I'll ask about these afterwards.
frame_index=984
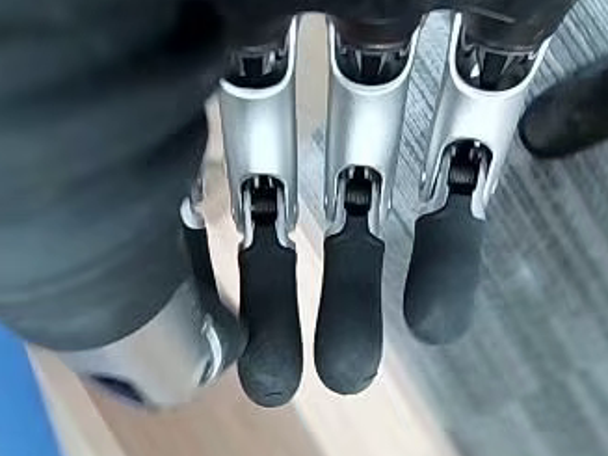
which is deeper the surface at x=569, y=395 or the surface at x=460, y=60 The surface at x=569, y=395
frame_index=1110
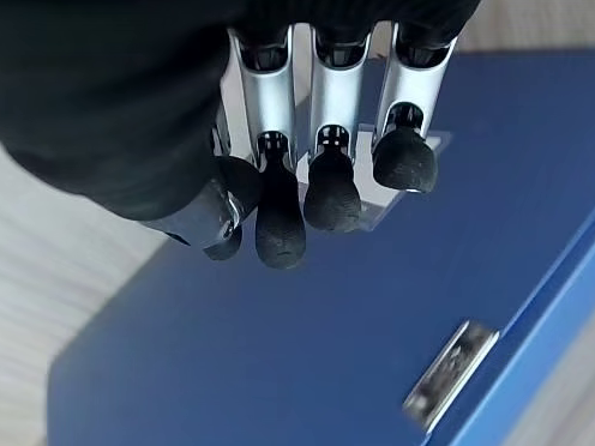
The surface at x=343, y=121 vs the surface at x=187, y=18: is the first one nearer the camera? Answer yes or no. No
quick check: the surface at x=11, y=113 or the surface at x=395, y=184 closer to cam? The surface at x=11, y=113
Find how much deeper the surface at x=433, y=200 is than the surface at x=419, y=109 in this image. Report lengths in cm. 13.9 cm
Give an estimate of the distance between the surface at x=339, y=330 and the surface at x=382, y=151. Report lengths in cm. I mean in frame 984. 3.8 cm
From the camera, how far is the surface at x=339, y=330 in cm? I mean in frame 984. 12.8 cm
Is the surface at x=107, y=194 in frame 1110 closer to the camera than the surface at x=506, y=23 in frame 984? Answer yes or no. Yes
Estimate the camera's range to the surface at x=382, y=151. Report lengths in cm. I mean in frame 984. 12.7 cm
